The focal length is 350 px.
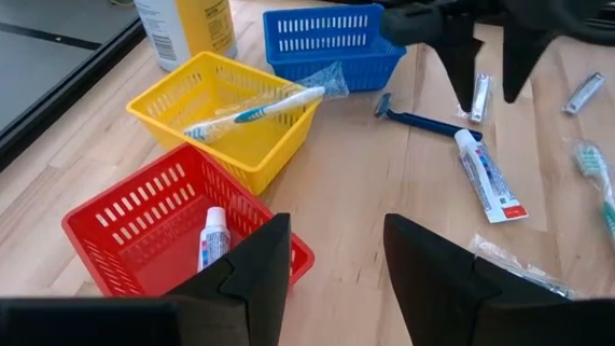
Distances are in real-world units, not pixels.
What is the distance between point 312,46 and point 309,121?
0.172 metres

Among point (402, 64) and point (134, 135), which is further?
point (402, 64)

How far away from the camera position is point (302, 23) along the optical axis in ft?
1.452

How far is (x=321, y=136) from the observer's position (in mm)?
375

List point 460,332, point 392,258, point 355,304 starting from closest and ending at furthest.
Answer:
point 460,332
point 392,258
point 355,304

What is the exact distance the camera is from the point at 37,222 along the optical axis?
310mm

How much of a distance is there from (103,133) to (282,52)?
0.783 ft

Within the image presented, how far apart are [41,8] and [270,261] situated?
3.017 m

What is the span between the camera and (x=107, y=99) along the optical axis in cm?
41.5

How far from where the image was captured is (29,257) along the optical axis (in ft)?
0.948

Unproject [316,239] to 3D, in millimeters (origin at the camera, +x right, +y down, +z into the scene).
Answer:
(7, 57, 299)

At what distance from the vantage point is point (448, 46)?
0.262m

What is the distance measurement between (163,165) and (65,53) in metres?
2.202

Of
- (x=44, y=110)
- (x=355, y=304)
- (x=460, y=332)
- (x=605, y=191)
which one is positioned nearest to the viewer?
(x=460, y=332)

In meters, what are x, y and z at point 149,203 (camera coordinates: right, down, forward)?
(-0.131, 0.025, 0.288)

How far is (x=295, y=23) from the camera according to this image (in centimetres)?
44.2

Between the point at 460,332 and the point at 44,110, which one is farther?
the point at 44,110

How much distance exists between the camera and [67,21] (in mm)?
2177

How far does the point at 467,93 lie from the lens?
0.980 ft

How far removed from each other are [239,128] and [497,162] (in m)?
0.270

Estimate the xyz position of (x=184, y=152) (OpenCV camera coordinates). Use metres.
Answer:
(-0.102, -0.017, 0.288)

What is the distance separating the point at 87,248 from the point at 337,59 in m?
0.281

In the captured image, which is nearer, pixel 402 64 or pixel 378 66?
pixel 378 66
